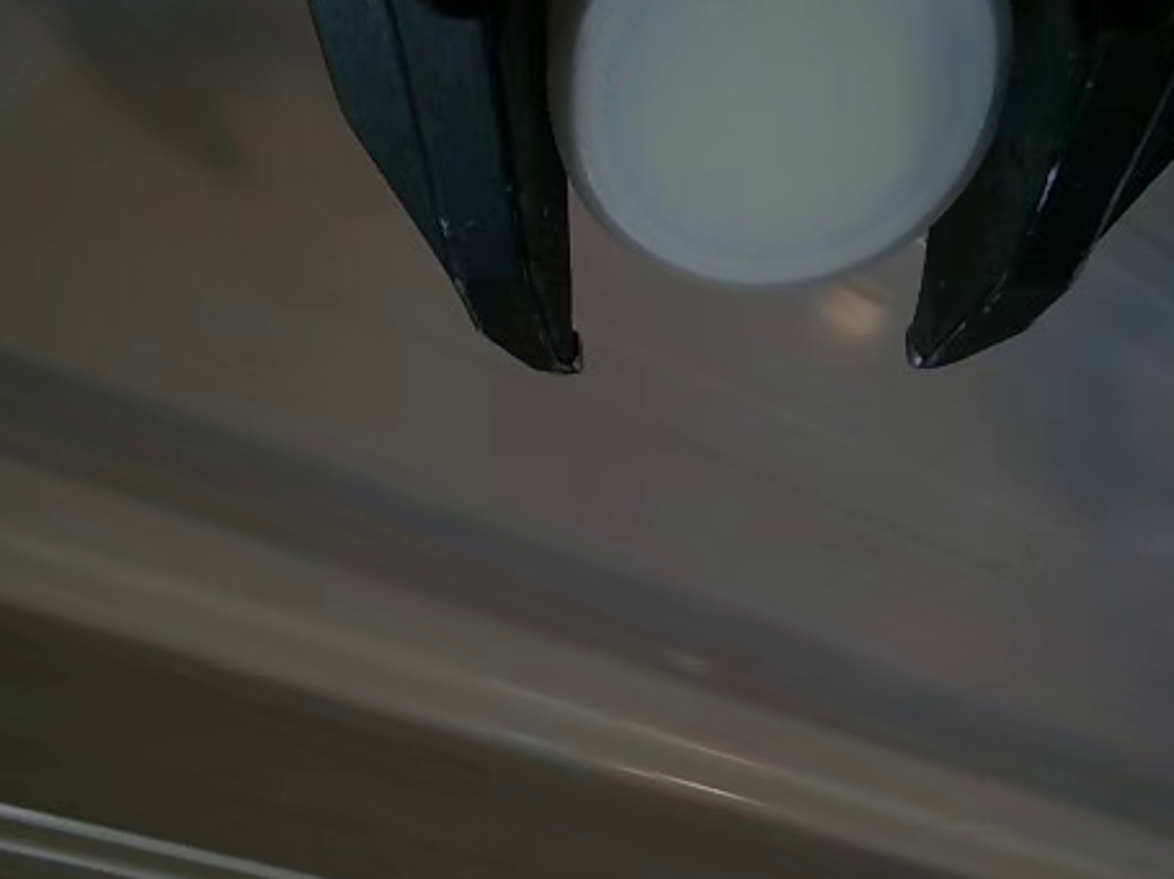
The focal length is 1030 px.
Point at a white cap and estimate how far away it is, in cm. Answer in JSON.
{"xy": [783, 57], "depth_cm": 7.4}
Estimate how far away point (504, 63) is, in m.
0.068
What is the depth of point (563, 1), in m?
0.074
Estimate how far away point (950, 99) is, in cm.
7.6
